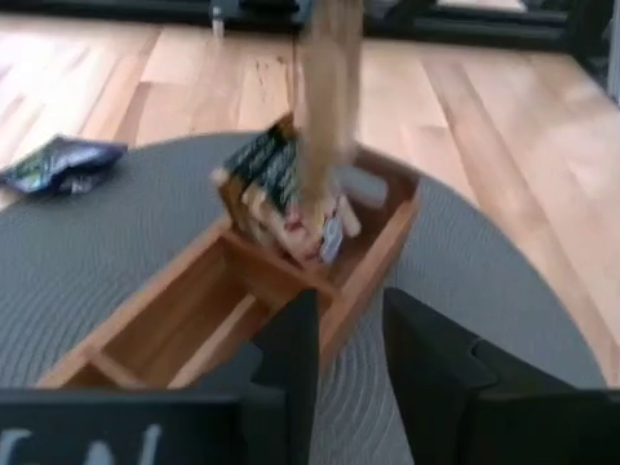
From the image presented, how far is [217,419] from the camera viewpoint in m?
0.034

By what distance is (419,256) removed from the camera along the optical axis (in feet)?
0.874

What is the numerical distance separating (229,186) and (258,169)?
1.9 cm

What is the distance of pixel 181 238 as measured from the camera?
0.260 meters

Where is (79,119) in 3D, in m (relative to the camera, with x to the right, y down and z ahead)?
(-0.183, -0.090, 0.332)

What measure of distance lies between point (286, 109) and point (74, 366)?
10.69 inches

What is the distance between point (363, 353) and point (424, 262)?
7.6cm

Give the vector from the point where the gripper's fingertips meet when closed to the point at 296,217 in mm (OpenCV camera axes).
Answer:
(-18, -27, 101)

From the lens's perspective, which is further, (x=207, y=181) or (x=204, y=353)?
(x=207, y=181)

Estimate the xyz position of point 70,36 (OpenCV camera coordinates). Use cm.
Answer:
(-23.9, -19.5, 41.7)

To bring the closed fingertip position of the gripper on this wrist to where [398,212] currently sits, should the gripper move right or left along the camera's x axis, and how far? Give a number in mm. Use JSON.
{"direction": "right", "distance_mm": 35}

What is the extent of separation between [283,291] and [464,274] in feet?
0.401

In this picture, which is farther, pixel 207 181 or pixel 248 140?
pixel 248 140

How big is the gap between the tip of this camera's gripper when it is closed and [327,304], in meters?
0.078

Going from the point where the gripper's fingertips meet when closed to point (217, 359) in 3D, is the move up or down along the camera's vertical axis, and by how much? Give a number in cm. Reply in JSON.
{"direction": "down", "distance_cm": 4.1}

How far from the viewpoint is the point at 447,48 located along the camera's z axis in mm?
473

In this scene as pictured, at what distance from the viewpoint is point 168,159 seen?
30.7cm

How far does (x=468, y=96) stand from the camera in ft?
1.337

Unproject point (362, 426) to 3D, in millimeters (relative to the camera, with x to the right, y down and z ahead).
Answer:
(25, 91, 195)

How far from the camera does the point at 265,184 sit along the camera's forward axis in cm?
19.9

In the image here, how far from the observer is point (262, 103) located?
1.207 ft

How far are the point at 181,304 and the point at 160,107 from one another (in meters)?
0.216

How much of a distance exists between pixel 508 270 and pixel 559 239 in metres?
0.057

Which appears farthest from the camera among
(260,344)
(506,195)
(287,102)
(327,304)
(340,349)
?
(287,102)

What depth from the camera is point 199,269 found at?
19.8 centimetres

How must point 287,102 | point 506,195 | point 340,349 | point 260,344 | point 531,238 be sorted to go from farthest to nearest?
point 287,102
point 506,195
point 531,238
point 340,349
point 260,344

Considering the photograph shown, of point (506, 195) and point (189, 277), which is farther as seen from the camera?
point (506, 195)
